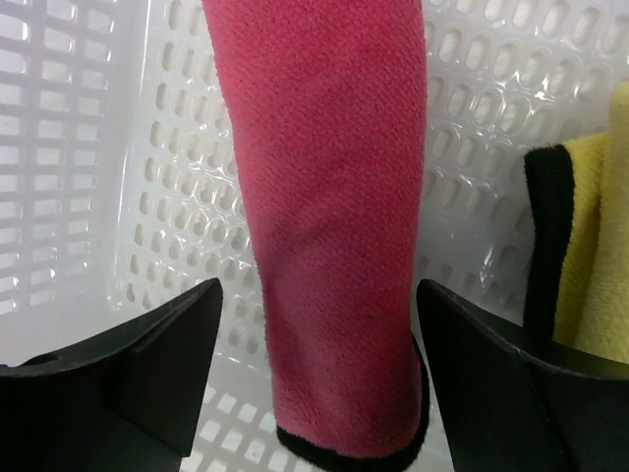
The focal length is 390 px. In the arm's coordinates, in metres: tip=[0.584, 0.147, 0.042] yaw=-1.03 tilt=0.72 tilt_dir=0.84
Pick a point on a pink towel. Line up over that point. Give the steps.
Pink towel: pixel (321, 78)
Where the gripper would land: (318, 288)
Gap right in the picture ≈ 0.012 m
Gap up in the picture ≈ 0.068 m
Picture right, in the arm's axes = (cos(yaw), sin(yaw)) = (cos(-1.03), sin(-1.03)) = (0.515, -0.857)
Picture up, in the arm's axes = (-sin(yaw), cos(yaw)) = (0.857, 0.515)
Move = gap right × picture right + gap up × picture up = 0.012 × (0.515, -0.857) + 0.068 × (0.857, 0.515) = (0.064, 0.025) m
New position = tip + move = (0.584, 0.147) + (0.064, 0.025) = (0.648, 0.172) m
Distance to move = √(0.064² + 0.025²) = 0.069 m
Lined up before moving (within 0.02 m)? 0.069 ≥ 0.02, so no
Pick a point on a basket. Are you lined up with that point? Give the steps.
Basket: pixel (121, 201)
Where the gripper would land: (318, 288)
Gap right in the picture ≈ -0.095 m
Gap up in the picture ≈ 0.030 m
Picture right, in the arm's axes = (cos(yaw), sin(yaw)) = (cos(-1.03), sin(-1.03)) = (0.515, -0.857)
Picture up, in the arm's axes = (-sin(yaw), cos(yaw)) = (0.857, 0.515)
Move = gap right × picture right + gap up × picture up = -0.095 × (0.515, -0.857) + 0.030 × (0.857, 0.515) = (-0.023, 0.097) m
New position = tip + move = (0.584, 0.147) + (-0.023, 0.097) = (0.561, 0.244) m
Distance to move = √((-0.023)² + 0.097²) = 0.100 m
Lined up (within 0.02 m)? 0.100 ≥ 0.02, so no
